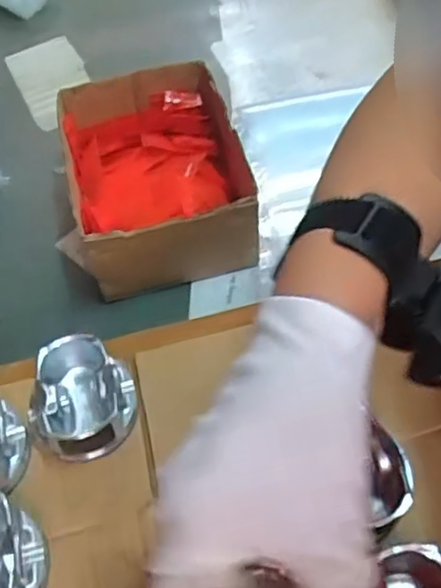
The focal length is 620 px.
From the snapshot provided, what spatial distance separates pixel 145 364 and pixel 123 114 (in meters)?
0.287

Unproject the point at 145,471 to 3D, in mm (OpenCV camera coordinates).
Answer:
(-50, 115, 415)

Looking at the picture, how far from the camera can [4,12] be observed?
2.606ft

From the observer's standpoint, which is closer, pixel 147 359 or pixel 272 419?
pixel 272 419

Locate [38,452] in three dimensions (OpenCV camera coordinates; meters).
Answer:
(-0.122, 0.105, 0.419)

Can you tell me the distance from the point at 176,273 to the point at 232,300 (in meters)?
0.054

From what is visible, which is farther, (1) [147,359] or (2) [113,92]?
(2) [113,92]

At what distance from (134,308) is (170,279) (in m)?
0.049

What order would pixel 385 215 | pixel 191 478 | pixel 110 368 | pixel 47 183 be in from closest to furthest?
pixel 191 478 < pixel 385 215 < pixel 110 368 < pixel 47 183

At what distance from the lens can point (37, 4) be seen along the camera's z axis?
0.795 meters

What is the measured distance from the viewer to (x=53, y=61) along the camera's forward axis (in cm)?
74.6

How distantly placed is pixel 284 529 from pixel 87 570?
20.8 cm

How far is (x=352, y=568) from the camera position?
222 millimetres

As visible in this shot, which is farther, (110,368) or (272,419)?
(110,368)

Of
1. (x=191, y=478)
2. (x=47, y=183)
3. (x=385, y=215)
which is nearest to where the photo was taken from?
(x=191, y=478)

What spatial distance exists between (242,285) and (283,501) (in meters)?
0.339

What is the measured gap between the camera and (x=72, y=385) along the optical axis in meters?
0.434

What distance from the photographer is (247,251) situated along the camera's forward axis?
0.541 m

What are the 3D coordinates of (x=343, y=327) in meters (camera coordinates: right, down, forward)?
(0.049, 0.013, 0.248)

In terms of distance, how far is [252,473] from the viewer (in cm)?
22.6

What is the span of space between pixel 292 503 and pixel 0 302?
0.434 meters

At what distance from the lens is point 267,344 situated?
25.2 centimetres

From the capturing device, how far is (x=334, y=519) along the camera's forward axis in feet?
0.744
